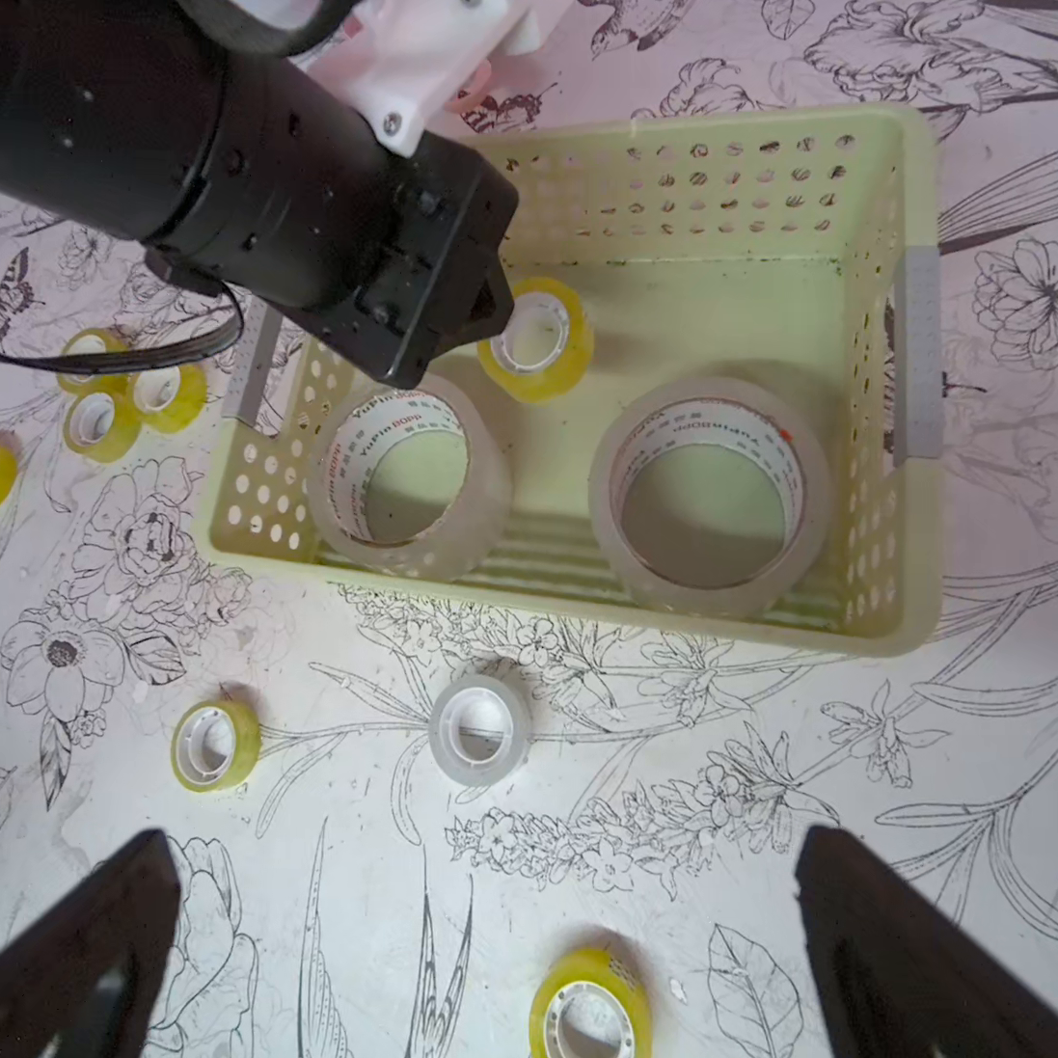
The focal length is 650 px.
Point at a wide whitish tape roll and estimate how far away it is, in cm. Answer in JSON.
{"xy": [721, 412], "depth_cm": 29.4}
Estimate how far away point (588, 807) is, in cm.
29.7
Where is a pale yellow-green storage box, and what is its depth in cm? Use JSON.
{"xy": [741, 239], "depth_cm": 34.0}
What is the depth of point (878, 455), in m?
0.259
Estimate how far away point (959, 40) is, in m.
0.356
